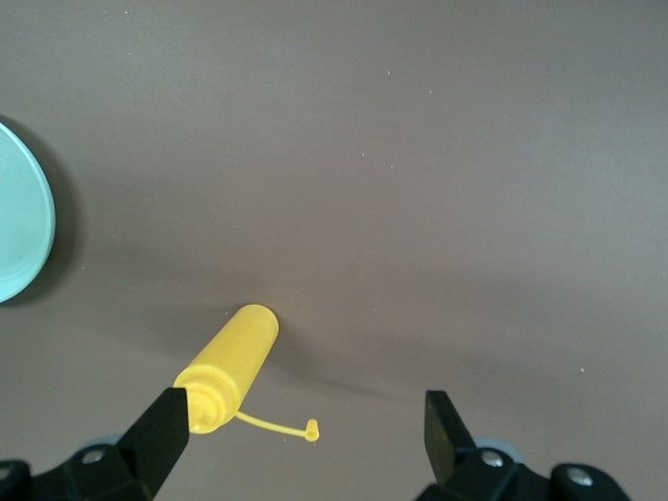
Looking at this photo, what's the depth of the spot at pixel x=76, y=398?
17.3 inches
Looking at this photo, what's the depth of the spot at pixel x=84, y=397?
17.3 inches
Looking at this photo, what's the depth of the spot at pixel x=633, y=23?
13.2 inches
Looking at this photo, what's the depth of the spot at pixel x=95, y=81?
14.5 inches
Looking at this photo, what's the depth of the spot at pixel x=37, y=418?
17.6 inches
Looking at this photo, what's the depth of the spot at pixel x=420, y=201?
14.8 inches
